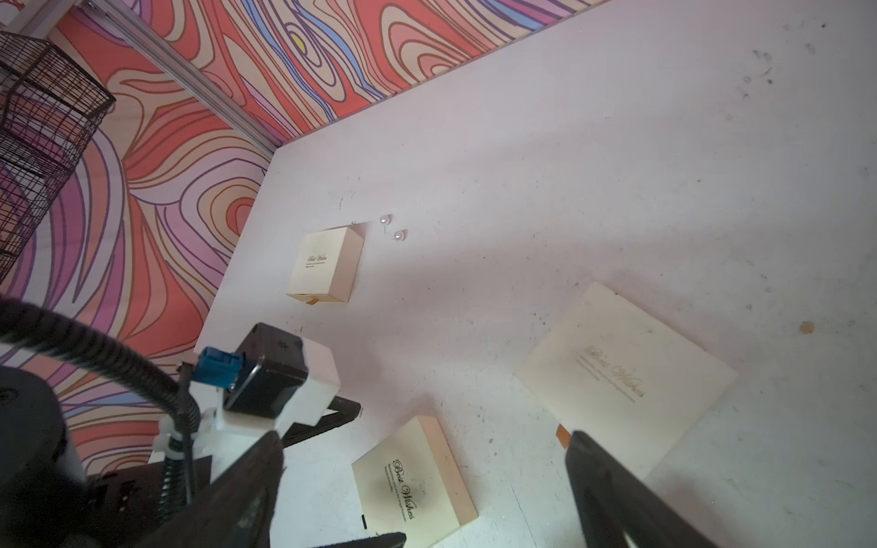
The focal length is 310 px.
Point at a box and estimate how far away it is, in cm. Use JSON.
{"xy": [415, 499], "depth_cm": 24.5}
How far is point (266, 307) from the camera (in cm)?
51.7
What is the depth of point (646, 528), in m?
0.065
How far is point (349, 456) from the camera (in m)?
0.326
